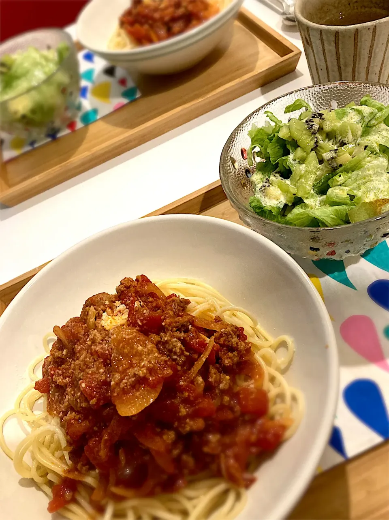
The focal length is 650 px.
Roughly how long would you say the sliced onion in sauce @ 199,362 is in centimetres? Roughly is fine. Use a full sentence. From one end to the other, the sliced onion in sauce @ 199,362 is roughly 3 centimeters.
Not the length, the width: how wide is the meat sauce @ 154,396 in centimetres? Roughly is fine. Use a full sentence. The estimated width of the meat sauce @ 154,396 is 14 centimeters.
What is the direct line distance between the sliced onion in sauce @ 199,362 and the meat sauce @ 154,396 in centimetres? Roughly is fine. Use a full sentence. The 3D distance between the sliced onion in sauce @ 199,362 and the meat sauce @ 154,396 comes to 4 centimeters.
